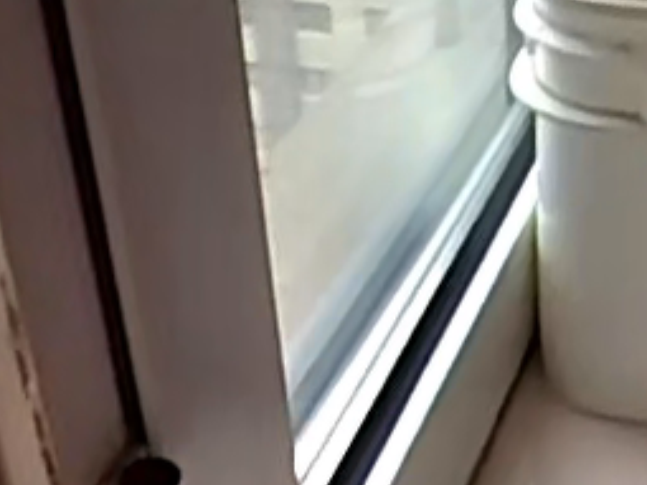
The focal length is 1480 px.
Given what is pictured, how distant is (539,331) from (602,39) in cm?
16.0

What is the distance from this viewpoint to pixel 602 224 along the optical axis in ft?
1.969

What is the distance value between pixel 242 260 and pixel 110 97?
0.149 meters

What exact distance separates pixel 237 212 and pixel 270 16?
0.430 feet

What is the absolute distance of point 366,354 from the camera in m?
0.581

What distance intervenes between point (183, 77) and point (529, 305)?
17.9 centimetres

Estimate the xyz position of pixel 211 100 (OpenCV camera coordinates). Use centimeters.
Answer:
(-4.8, -6.2, 66.7)

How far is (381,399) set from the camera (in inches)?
21.72

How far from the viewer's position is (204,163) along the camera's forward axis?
2.311 ft

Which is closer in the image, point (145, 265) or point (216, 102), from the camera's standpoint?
point (216, 102)

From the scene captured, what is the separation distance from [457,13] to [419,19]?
0.023m

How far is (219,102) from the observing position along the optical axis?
2.198ft

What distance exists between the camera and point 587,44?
0.562m

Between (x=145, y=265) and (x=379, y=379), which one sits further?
(x=145, y=265)

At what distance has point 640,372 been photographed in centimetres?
63.8

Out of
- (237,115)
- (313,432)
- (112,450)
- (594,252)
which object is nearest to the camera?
(112,450)

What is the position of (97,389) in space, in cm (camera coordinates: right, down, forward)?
(-5.1, 3.3, 34.2)

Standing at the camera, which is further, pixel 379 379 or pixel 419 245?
pixel 419 245

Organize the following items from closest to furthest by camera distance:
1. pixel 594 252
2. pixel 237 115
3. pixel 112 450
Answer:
pixel 112 450 < pixel 594 252 < pixel 237 115

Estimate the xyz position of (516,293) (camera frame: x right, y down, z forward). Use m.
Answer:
(0.084, 0.022, 0.648)

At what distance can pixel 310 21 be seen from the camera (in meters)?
0.641

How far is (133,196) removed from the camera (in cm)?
70.8

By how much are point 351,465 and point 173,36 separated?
0.658 feet
